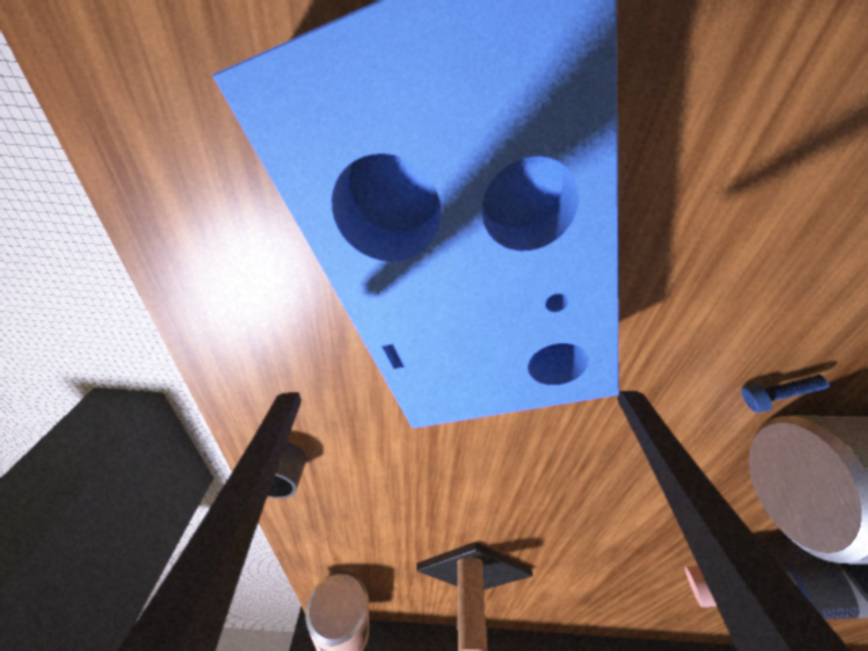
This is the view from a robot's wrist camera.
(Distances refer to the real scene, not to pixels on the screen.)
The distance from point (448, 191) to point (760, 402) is 21.2 cm.
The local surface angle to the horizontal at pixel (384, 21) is 0°.
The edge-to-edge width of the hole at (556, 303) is 0.8 cm.
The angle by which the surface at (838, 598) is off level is 42°.
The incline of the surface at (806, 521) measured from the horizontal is 90°.
